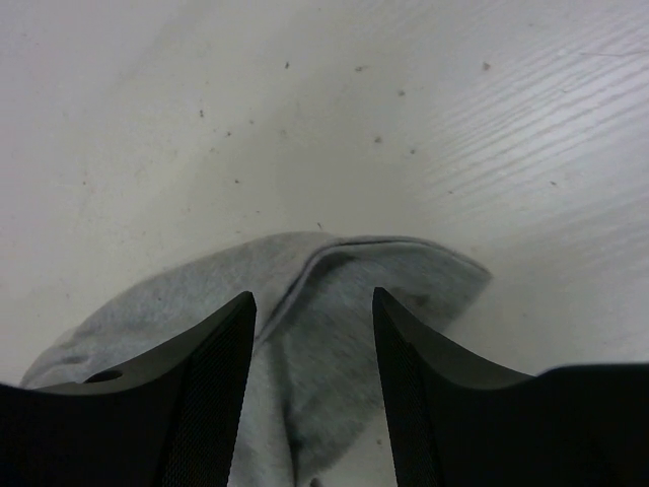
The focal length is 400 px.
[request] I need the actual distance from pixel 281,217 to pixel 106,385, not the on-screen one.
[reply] 12.2 cm
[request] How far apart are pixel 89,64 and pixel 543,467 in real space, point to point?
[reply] 28.1 cm
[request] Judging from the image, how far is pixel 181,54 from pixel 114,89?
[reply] 5.3 cm
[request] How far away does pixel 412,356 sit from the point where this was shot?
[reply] 8.5 cm
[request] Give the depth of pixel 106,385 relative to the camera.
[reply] 6.6 cm
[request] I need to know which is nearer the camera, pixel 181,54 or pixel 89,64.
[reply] Pixel 181,54
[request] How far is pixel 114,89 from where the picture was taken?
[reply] 22.3 cm
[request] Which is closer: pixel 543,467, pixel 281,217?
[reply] Pixel 543,467
